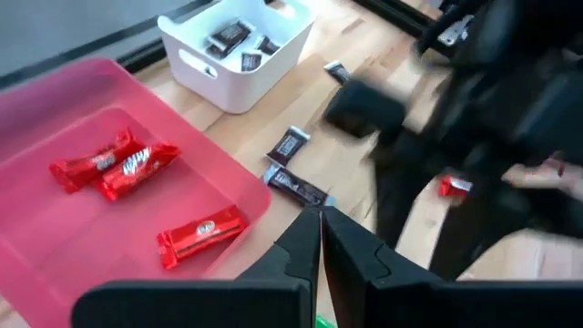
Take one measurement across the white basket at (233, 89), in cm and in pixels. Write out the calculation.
Physical size ≈ 19.6 cm
Edges: (172, 72), (307, 36)
Apparent size = √((307 − 172)² + (72 − 36)²) = 140 px
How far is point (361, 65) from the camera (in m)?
0.527
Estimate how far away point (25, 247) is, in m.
0.265
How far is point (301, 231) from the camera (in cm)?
8.1
